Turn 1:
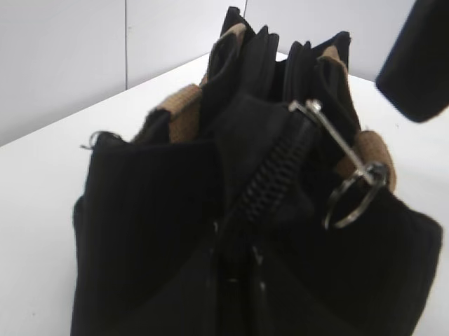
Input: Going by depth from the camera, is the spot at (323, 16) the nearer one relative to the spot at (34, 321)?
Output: No.
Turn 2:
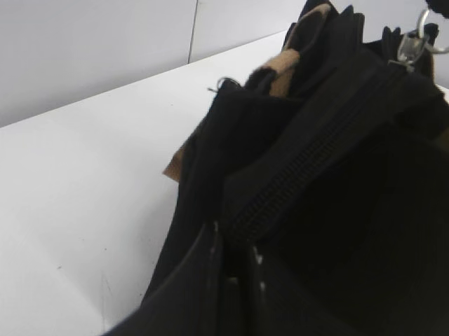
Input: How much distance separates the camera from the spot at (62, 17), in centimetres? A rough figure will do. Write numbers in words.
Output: Thirty-nine centimetres.
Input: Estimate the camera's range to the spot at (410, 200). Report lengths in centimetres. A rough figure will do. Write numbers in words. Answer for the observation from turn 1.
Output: Forty-nine centimetres.
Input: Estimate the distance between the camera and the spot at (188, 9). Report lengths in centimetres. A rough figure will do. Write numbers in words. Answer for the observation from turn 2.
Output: Fifty-six centimetres.
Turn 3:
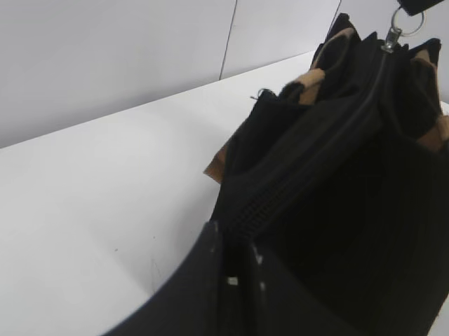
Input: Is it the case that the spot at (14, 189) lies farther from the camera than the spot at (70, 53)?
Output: No.
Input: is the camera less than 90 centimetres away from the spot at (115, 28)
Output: Yes.
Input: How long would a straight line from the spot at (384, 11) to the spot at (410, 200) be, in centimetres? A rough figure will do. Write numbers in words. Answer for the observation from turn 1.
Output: Forty-seven centimetres.
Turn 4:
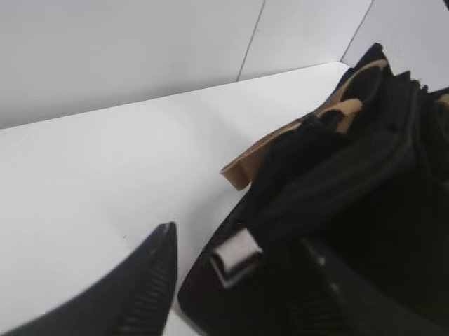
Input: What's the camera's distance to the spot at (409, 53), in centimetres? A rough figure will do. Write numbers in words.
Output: Eighty-seven centimetres.
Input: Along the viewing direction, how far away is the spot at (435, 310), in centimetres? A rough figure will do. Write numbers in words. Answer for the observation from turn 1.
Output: Thirty-four centimetres.
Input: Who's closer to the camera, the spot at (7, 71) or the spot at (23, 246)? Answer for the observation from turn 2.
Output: The spot at (23, 246).
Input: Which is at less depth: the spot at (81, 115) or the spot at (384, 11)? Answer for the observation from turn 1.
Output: The spot at (81, 115).
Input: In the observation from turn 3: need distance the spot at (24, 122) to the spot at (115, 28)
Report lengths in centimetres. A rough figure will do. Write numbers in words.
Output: Sixteen centimetres.
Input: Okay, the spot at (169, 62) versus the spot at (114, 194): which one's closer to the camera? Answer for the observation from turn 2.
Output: The spot at (114, 194).
